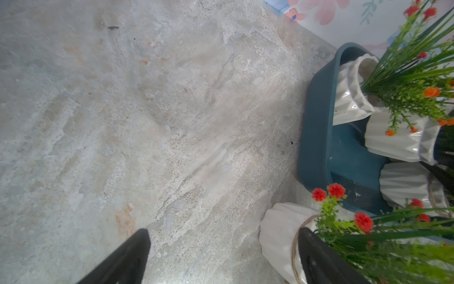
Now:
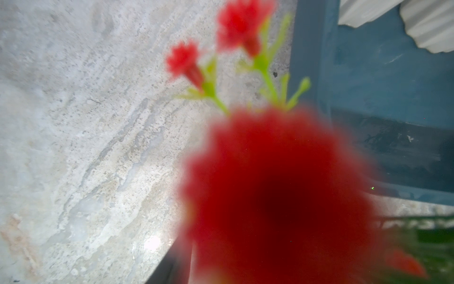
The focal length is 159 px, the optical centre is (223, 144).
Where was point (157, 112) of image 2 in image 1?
[230, 151]
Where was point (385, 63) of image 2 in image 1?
[342, 147]
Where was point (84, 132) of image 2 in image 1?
[187, 155]
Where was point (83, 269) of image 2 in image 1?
[165, 253]
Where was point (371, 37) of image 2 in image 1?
[336, 133]
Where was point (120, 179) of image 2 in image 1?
[202, 189]
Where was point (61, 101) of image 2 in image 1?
[178, 134]
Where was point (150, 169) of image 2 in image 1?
[221, 186]
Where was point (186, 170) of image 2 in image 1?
[241, 190]
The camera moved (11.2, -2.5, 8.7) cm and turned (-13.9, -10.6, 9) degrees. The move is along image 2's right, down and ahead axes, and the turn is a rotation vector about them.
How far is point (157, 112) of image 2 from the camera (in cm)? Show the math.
Same point in image 1: (230, 151)
Lens distortion: small
With the camera's turn undone = (230, 151) rotated by (13.9, 10.6, -9) degrees = (258, 108)
Shift in x = 258 - 157 = 101 px
Pixels from centre = 258 - 223 = 35 px
Depth = (focal length * move right - pixels from centre * move ahead) / shift = (159 * 11.2 - 35 * 8.7) / 101 = (1780.8 - 304.5) / 101 = 1476.3 / 101 = 14.6 cm
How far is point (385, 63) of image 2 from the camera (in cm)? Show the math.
Same point in image 1: (342, 147)
Lens distortion: small, but non-square pixels can throw off triangulation
Depth ~ 17.0 cm
